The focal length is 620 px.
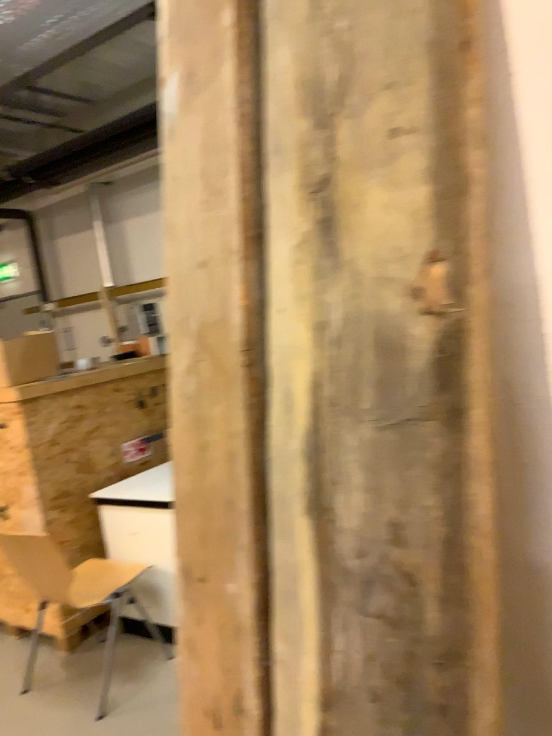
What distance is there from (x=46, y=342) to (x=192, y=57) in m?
2.75

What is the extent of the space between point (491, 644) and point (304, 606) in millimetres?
207

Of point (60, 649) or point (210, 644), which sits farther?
point (60, 649)

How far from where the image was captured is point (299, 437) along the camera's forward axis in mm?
717

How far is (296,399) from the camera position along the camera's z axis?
2.36ft

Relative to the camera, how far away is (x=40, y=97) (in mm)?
4145

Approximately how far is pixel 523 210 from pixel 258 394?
402 mm

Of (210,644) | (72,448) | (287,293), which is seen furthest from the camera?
(72,448)

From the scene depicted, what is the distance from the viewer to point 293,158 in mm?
713

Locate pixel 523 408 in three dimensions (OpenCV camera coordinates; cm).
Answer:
(26, 5, 64)

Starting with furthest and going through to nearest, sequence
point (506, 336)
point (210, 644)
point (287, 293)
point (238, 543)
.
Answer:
point (210, 644) > point (238, 543) > point (287, 293) > point (506, 336)

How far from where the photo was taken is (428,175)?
2.07 feet

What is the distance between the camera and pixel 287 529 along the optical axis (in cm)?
73

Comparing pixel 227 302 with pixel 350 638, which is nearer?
pixel 350 638

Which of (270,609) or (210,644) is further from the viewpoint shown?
(210,644)

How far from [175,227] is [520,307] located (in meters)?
0.53

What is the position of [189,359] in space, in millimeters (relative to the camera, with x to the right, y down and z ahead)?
(-124, -1, 899)

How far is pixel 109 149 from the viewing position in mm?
4016

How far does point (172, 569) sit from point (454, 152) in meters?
0.74

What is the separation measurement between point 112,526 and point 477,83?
2887 mm

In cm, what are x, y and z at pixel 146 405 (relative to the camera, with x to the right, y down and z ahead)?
(-81, 29, 389)

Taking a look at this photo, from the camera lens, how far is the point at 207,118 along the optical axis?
33.8 inches

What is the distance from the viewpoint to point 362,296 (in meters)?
0.64
